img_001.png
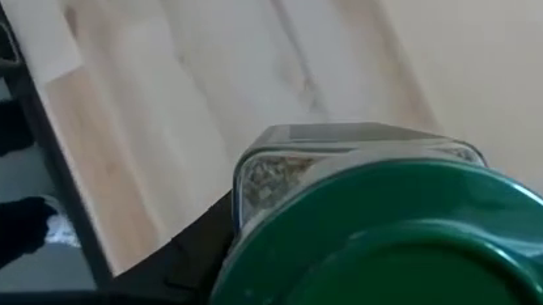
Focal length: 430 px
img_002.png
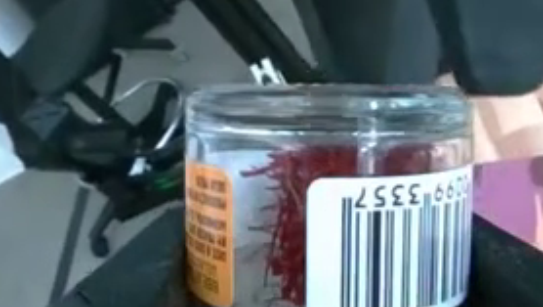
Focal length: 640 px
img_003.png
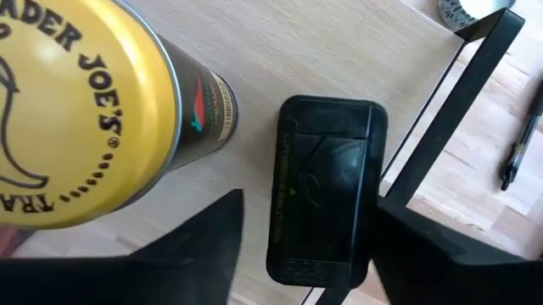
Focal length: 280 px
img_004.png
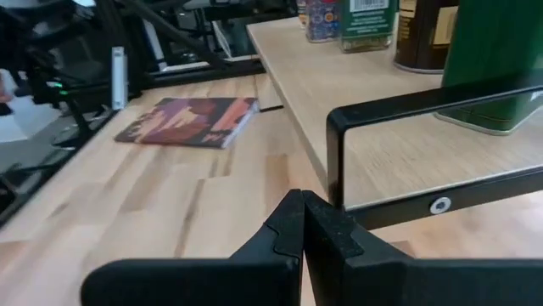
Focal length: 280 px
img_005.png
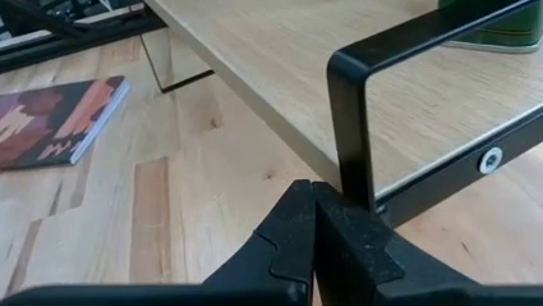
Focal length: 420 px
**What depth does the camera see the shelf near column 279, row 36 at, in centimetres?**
16.4 cm or so.

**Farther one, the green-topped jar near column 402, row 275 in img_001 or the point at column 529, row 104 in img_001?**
My answer is the point at column 529, row 104 in img_001.

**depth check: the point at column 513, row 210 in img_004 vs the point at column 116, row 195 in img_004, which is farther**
Probably the point at column 116, row 195 in img_004.

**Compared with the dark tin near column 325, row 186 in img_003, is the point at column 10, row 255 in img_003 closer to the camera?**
no

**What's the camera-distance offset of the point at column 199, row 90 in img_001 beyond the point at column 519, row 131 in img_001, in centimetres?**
About 5.0 cm further away.

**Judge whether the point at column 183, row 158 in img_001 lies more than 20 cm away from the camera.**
yes

